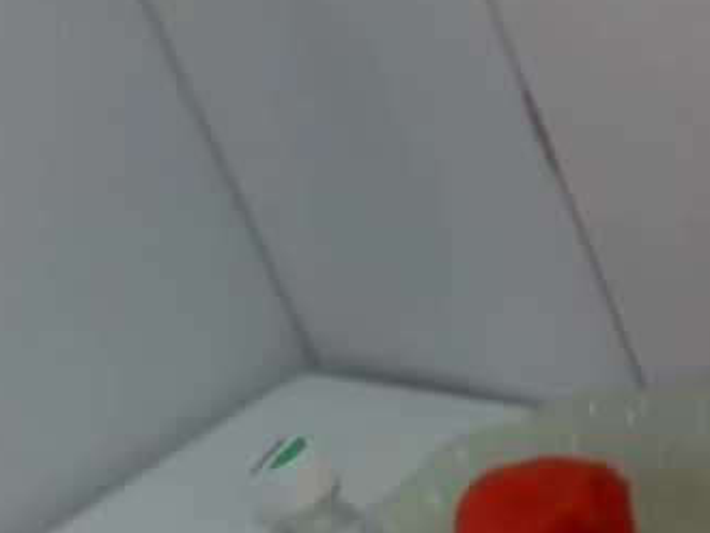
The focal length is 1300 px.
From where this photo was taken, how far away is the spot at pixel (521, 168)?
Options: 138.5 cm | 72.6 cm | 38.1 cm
72.6 cm
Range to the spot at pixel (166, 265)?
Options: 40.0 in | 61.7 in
40.0 in
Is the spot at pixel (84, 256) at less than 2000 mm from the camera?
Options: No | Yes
Yes
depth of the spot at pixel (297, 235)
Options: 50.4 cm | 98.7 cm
98.7 cm
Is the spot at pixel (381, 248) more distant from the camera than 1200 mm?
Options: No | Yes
No
